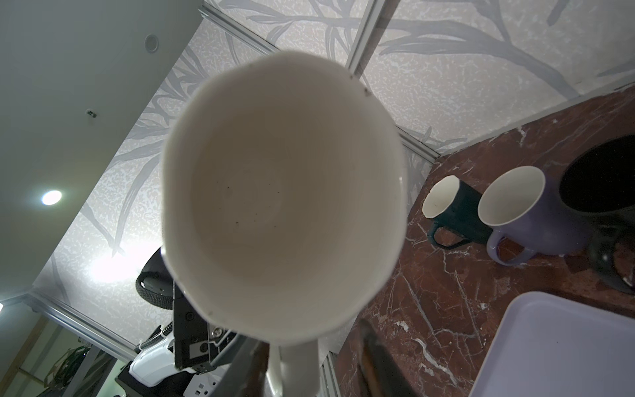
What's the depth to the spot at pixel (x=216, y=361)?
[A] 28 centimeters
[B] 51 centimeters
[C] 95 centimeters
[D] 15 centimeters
[D] 15 centimeters
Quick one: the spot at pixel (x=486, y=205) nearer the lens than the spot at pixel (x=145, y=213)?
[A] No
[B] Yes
[B] Yes
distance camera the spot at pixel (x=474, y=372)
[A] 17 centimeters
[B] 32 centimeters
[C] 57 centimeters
[B] 32 centimeters
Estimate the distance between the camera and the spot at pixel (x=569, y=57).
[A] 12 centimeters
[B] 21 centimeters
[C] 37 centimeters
[C] 37 centimeters
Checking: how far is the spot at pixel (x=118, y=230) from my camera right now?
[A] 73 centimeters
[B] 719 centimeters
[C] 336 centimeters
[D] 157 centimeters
[A] 73 centimeters
